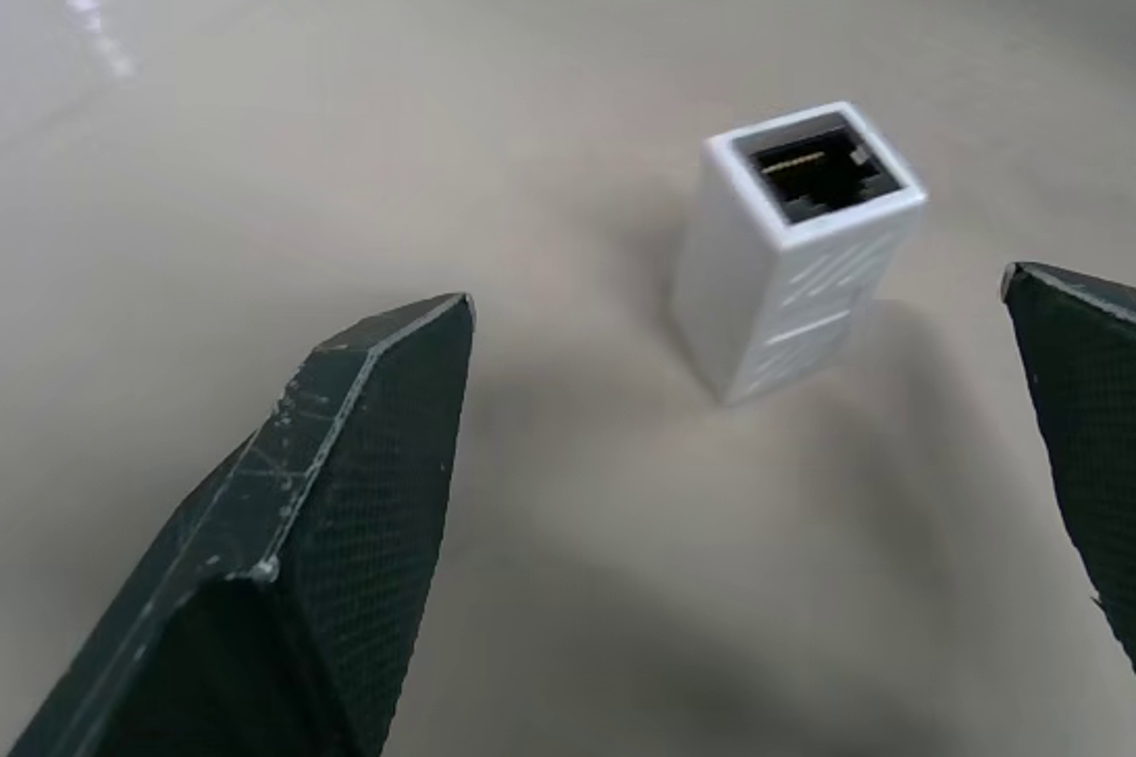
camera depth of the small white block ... 3.6 inches
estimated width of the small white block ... 0.9 inches
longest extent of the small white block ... 1.6 inches
